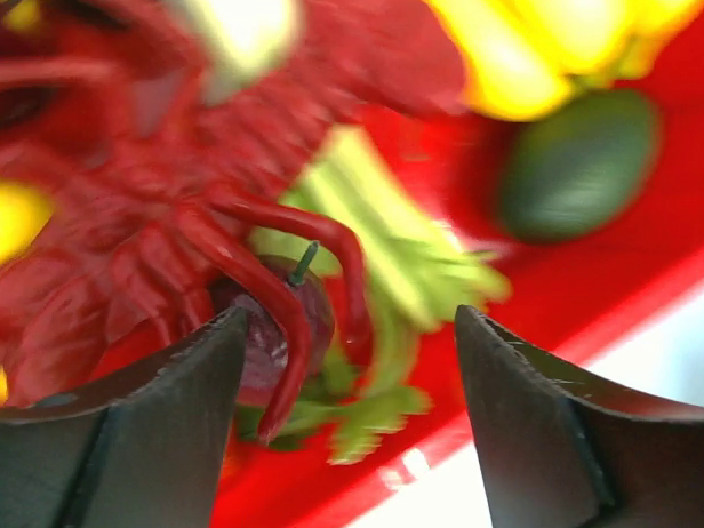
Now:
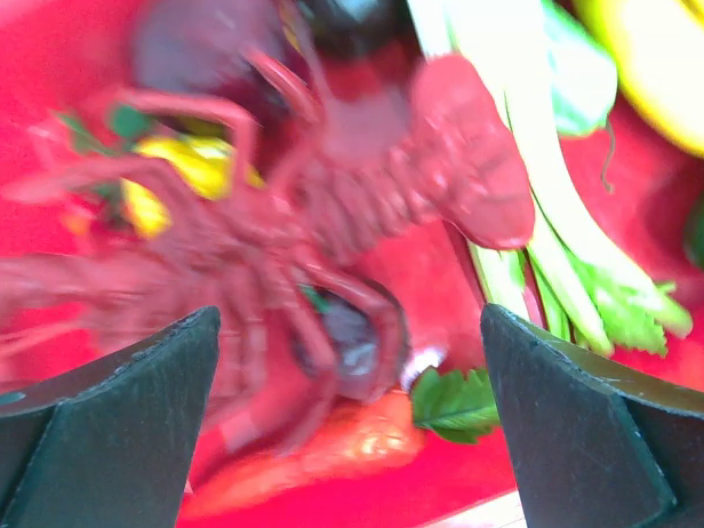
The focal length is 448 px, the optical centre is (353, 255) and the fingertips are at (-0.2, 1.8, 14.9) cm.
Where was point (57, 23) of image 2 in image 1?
out of view
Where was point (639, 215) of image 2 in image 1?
[456, 183]
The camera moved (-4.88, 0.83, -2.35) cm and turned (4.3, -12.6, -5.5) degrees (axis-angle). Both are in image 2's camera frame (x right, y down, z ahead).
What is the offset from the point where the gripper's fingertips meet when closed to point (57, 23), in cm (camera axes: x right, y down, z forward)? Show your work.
In image 1: out of view, so can't triangulate
Estimated depth ≈ 20.1 cm
Right of the camera = (x - centre x) * depth / focal length = (57 - 353) * 20.1 / 448 = -13.3 cm
Down from the camera = (y - centre y) * depth / focal length = (23 - 255) * 20.1 / 448 = -10.4 cm
From the fingertips = (right, down, depth) - fingertips = (-13.3, -10.4, 20.1) - (-0.2, 1.8, 14.9) = (-13.1, -12.2, 5.2) cm
Between the fingers? no
